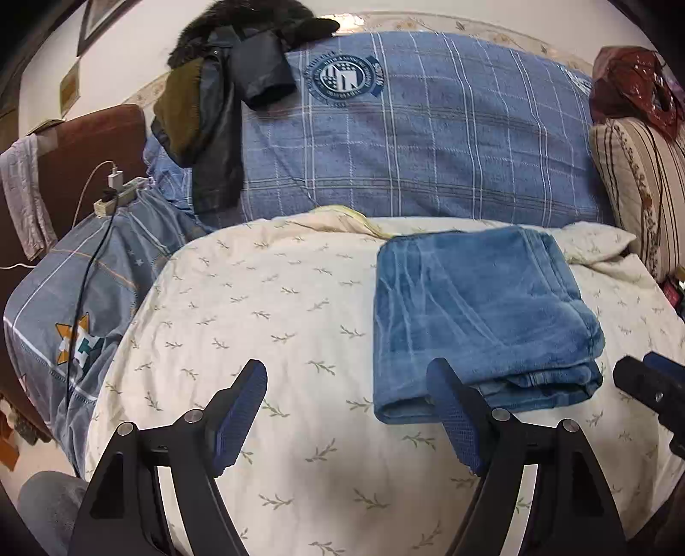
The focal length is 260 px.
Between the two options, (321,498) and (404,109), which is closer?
(321,498)

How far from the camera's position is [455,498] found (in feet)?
0.461

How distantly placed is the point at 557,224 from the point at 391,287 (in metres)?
0.515

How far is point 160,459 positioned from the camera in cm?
5.5

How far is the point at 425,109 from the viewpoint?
0.414 meters

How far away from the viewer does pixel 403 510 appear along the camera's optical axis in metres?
0.142

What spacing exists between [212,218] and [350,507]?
54.0cm

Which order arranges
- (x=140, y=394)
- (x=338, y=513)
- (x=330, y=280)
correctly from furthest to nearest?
1. (x=330, y=280)
2. (x=140, y=394)
3. (x=338, y=513)

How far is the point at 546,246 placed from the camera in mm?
235

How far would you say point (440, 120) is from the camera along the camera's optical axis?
41.8cm

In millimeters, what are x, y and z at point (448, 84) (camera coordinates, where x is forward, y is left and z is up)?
(387, -222, 423)

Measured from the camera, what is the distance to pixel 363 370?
24.6cm

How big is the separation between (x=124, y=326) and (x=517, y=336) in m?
0.493

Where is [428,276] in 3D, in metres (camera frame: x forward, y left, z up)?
(0.256, -0.089, 0.013)

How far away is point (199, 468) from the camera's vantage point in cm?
5.0

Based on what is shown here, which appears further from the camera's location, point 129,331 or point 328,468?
point 129,331

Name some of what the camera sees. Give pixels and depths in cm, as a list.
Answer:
- dark jacket [223, 103]: 43.0 cm
- white power strip [123, 196]: 45.0 cm
- plump blue plaid pillow [428, 141]: 43.5 cm

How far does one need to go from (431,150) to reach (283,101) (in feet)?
1.034
